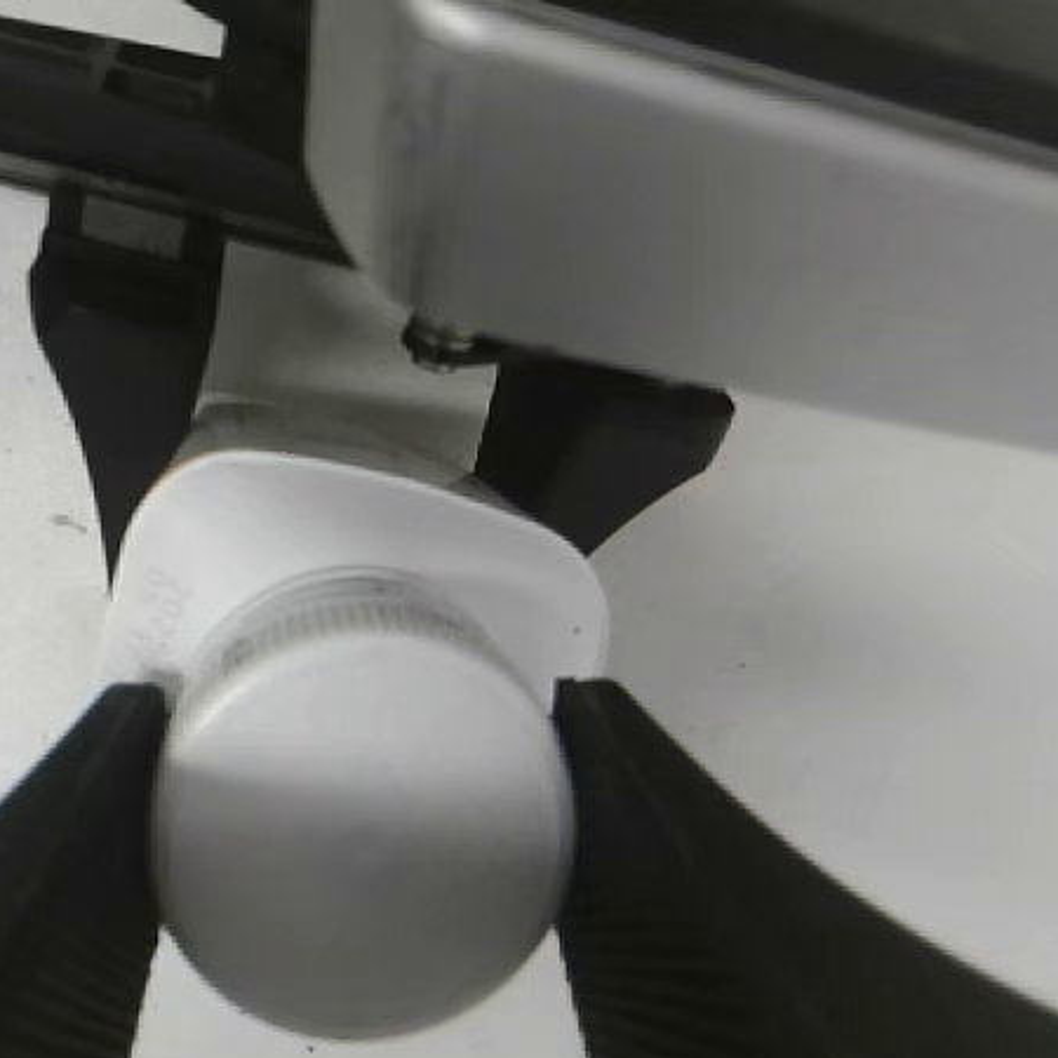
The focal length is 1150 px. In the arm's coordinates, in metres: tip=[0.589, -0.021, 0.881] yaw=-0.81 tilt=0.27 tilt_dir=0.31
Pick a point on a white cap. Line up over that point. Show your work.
White cap: at (358, 856)
Where the gripper would land: (364, 764)
Gap right in the image ≈ -0.004 m
Gap up in the image ≈ 0.004 m
Image right, in the arm's axes = (cos(yaw), sin(yaw)) = (cos(-0.81), sin(-0.81)) = (0.689, -0.724)
Image up, in the arm's axes = (-sin(yaw), cos(yaw)) = (0.724, 0.689)
Move = gap right × image right + gap up × image up = -0.004 × (0.689, -0.724) + 0.004 × (0.724, 0.689) = (0.000, 0.006) m
Goal = tip + move = (0.589, -0.021) + (0.000, 0.006) = (0.589, -0.015) m
Distance to move = √(0.000² + 0.006²) = 0.006 m
Lined up already (within 0.02 m)? 0.006 < 0.02, so yes
